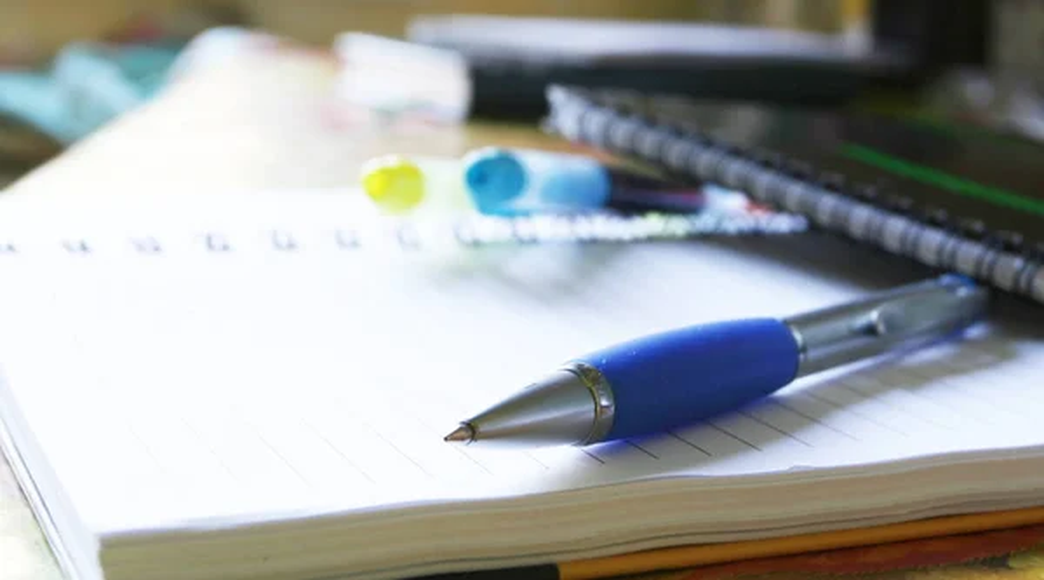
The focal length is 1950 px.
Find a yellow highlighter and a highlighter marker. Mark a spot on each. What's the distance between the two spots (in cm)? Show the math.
Yellow highlighter: pixel (414, 185), depth ≈ 56.5 cm
Highlighter marker: pixel (566, 185), depth ≈ 57.6 cm
Offset across the image ≈ 4.4 cm
Depth offset = 57.6 − 56.5 = 1.1 cm
Straight-line distance = √(offset across the image² + depth offset²) = √(4.4² + 1.1²) = 4.5 cm
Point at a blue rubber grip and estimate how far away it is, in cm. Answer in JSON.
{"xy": [695, 373], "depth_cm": 39.3}
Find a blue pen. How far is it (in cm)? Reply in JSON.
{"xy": [717, 364], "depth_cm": 39.8}
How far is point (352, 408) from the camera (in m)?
0.397
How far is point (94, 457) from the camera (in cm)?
36.4
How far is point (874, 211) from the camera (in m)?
0.516
